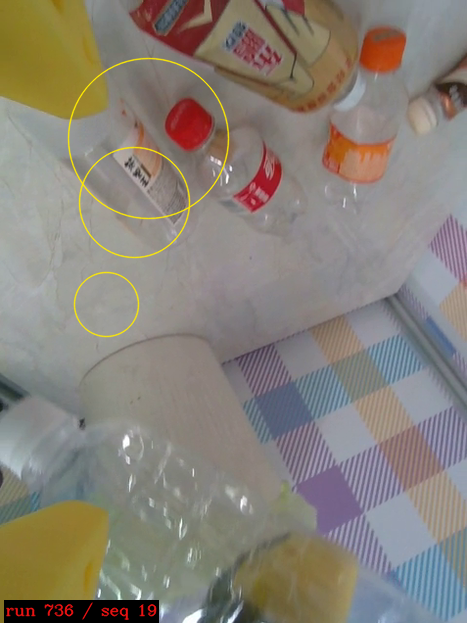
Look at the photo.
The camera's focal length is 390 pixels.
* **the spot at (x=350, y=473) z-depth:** 697 mm
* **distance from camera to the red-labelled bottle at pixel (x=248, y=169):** 286 mm
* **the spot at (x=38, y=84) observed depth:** 80 mm
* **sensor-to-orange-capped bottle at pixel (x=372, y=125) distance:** 307 mm
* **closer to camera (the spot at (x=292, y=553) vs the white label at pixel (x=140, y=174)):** The spot at (x=292, y=553)
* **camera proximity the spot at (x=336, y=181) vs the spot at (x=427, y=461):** The spot at (x=336, y=181)
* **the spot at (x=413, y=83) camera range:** 356 mm
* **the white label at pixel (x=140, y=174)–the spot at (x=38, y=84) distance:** 177 mm
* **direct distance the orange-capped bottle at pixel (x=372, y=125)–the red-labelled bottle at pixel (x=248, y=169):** 113 mm
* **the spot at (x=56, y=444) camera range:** 160 mm
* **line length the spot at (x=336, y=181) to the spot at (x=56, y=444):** 318 mm
